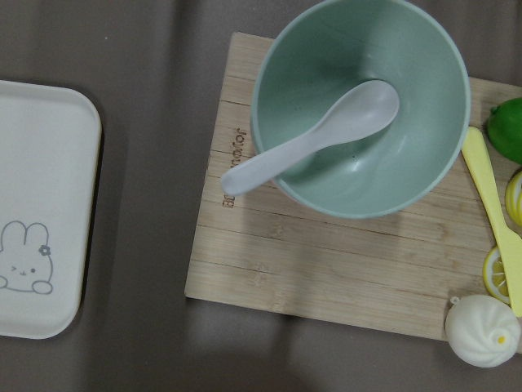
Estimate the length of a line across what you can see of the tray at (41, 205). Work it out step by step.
True size: about 22.2 cm
Opposite edges: (50, 86), (50, 336)
Size in the image = 336 - 86 = 250 px
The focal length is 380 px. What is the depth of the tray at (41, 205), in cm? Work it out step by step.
Depth = focal length * true size / size in the image = 380 * 22.2 / 250 = 33.7 cm
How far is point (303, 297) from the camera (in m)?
0.332
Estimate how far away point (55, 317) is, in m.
0.334
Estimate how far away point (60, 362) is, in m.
0.334
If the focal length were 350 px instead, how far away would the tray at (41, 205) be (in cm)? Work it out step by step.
Depth = focal length * true size / size in the image = 350 * 22.2 / 250 = 31.1 cm
